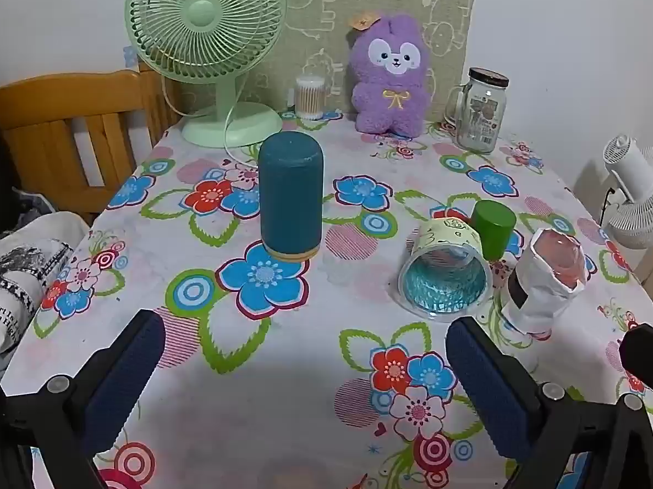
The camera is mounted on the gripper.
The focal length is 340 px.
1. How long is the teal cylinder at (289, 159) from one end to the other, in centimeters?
Approx. 11.7cm.
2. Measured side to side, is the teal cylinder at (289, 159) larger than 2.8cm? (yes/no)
Yes.
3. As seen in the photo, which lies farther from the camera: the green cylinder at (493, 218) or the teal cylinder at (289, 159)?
The green cylinder.
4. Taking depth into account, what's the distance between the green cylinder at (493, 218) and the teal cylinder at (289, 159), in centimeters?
Approx. 21.3cm.
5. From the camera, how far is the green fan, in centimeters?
Approx. 33.8cm.
